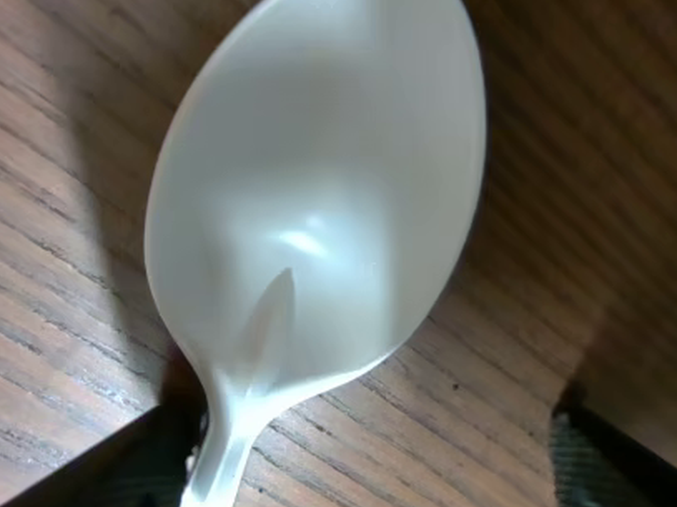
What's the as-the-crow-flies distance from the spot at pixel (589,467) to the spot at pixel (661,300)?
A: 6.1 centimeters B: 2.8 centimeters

B

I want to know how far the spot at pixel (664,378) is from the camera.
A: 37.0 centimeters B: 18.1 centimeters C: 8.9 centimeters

C

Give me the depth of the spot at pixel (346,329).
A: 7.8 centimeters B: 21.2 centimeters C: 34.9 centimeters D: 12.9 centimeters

A

